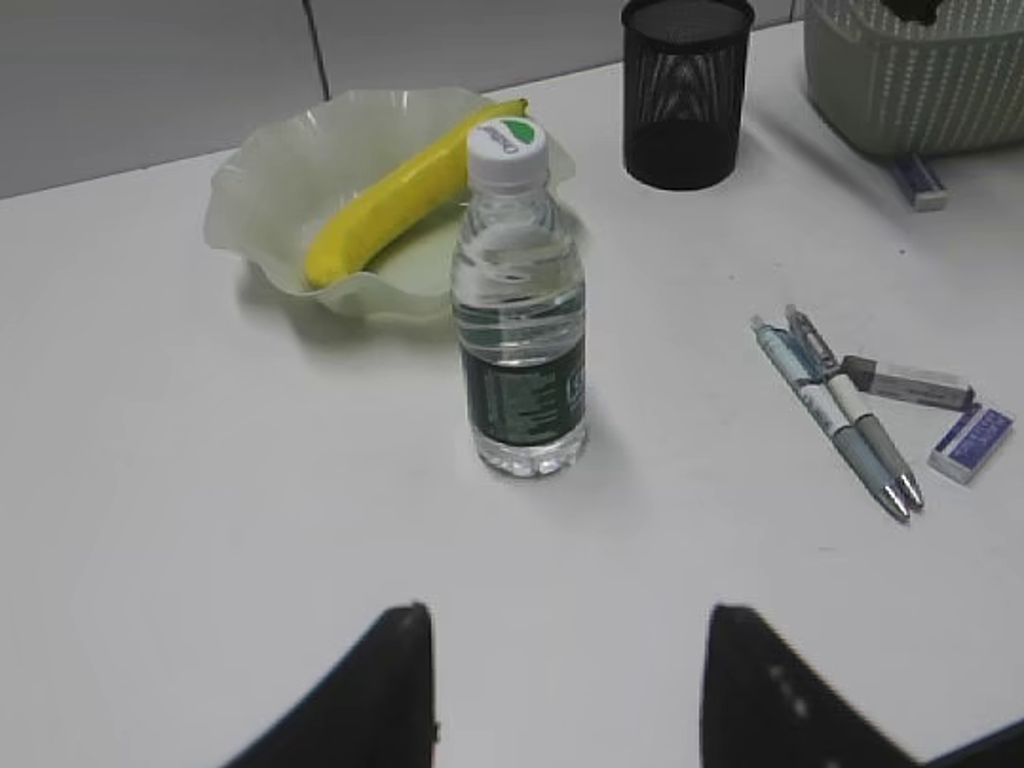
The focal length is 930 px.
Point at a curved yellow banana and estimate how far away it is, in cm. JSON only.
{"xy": [424, 181], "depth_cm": 55.9}
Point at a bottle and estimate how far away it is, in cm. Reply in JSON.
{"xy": [517, 270], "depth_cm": 37.1}
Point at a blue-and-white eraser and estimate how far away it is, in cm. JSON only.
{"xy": [983, 426], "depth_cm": 45.7}
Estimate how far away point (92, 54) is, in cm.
60.0
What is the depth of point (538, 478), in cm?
45.7
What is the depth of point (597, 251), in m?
0.580
